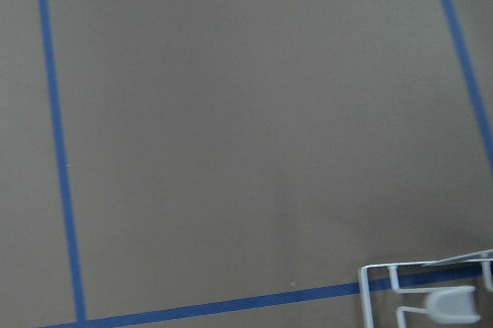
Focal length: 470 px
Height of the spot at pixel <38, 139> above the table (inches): 0.0
